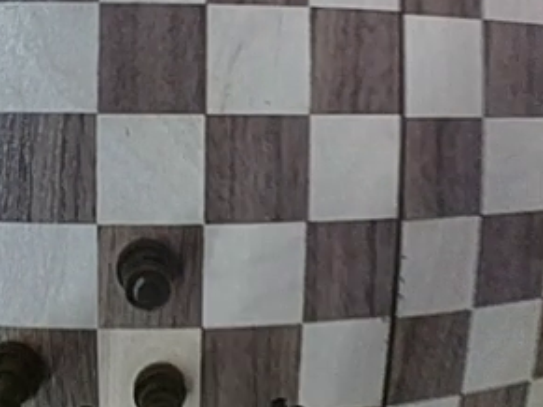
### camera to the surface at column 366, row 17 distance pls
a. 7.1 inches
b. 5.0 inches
a

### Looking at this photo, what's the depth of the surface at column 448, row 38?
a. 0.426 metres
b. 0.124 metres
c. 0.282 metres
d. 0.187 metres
d

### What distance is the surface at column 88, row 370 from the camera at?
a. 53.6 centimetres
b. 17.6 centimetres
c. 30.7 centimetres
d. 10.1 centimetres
b

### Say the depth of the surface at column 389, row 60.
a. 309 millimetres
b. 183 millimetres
b

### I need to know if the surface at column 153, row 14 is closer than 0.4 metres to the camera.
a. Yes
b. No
a

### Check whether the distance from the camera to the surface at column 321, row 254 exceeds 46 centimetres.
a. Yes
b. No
b

